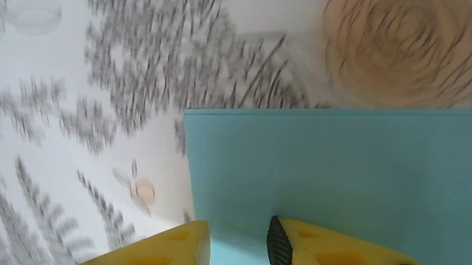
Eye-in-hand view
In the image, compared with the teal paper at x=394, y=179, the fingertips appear lower.
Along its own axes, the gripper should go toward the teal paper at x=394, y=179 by 3.9 cm to the right and 2.4 cm up.
